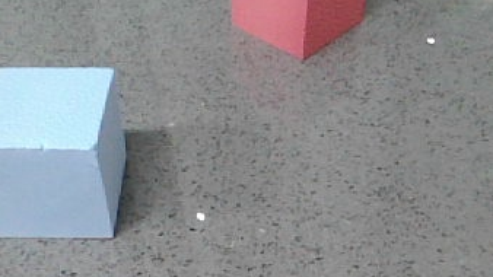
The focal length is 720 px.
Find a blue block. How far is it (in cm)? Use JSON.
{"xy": [44, 146], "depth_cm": 31.4}
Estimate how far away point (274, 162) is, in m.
0.384
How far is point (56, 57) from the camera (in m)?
0.465
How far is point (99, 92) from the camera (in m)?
0.339
